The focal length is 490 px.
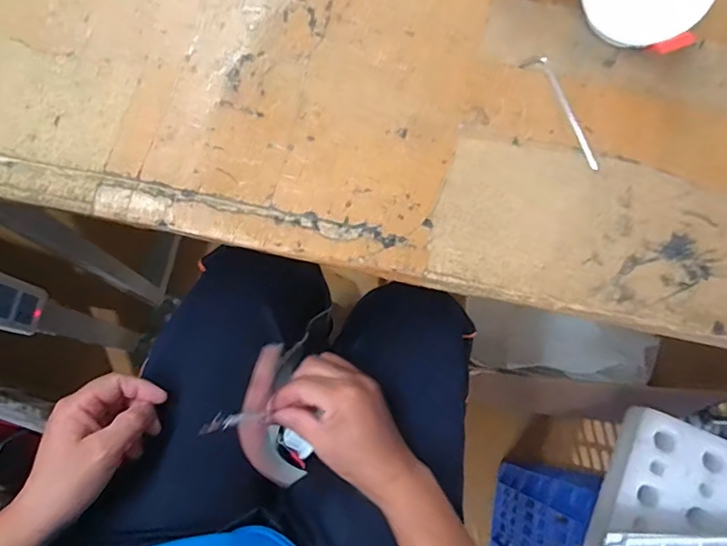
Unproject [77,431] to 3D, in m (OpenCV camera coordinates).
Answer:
(-0.193, 0.107, 0.315)

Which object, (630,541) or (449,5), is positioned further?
(630,541)

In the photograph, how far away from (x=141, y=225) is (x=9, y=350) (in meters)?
1.360

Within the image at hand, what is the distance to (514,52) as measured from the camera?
34.3 cm

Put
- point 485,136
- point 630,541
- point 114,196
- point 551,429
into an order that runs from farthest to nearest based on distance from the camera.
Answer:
point 551,429 → point 630,541 → point 485,136 → point 114,196

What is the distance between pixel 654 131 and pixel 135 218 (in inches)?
12.95

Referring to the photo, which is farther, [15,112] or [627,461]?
[627,461]

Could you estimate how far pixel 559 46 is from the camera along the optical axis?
34.4cm

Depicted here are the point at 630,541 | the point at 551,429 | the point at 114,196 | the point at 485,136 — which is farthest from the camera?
the point at 551,429

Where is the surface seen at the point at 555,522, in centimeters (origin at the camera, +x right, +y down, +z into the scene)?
(28.3, 37.3, 73.7)

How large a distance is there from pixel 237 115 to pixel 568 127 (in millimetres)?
209

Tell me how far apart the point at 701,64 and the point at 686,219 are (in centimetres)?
11.0

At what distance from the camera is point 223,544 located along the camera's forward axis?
34.4cm

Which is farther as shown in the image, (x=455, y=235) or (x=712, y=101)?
(x=712, y=101)

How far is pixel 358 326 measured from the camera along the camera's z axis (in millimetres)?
478

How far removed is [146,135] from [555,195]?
25.5 cm

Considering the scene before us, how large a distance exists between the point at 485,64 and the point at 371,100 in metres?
0.081

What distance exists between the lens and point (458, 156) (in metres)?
0.321

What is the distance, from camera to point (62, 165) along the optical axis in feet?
0.969

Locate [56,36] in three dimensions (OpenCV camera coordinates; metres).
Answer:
(-0.201, -0.154, 0.318)

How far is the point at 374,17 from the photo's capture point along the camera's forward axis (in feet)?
1.123

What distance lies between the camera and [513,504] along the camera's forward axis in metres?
0.903

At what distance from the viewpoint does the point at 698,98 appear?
341 mm
